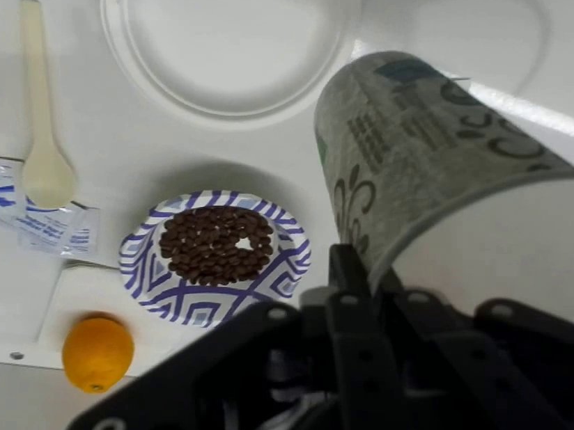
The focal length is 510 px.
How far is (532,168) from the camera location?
134 millimetres

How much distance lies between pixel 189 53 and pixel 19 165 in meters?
0.15

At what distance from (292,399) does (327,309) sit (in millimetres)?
23

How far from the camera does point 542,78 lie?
1.213 ft

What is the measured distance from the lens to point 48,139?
339mm

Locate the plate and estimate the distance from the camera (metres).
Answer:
[233,34], 0.314 metres

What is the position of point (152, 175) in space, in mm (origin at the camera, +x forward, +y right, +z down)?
(376, -100, -29)

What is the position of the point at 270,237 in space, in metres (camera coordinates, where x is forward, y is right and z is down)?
(0.425, -0.014, 0.019)

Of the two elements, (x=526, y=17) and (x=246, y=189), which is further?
(x=246, y=189)

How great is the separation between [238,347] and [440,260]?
12.3 centimetres

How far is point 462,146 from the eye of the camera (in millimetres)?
146

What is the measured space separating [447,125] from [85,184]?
292 mm

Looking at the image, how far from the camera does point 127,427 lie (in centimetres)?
8.5

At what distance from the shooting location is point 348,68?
21.9 centimetres

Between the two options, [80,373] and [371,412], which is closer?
[371,412]

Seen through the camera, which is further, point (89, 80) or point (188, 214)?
point (188, 214)

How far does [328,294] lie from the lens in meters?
0.14

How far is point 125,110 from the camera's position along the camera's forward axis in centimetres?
33.9
